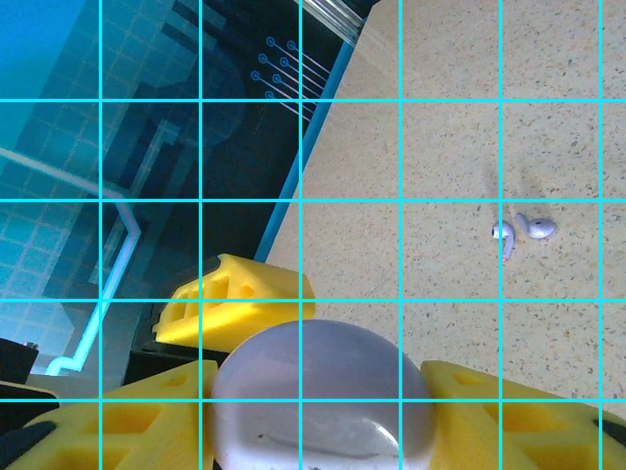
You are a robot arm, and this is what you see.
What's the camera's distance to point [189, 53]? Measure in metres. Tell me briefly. That's 0.661 m.
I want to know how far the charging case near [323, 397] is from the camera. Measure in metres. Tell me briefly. 0.069 m.
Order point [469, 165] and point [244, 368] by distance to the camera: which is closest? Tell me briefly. It's point [244, 368].
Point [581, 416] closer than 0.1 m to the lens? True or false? true
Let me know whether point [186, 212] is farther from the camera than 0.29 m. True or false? true
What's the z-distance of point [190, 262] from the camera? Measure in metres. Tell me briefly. Point [190, 262] sits about 0.698 m away.
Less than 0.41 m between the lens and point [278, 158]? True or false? false
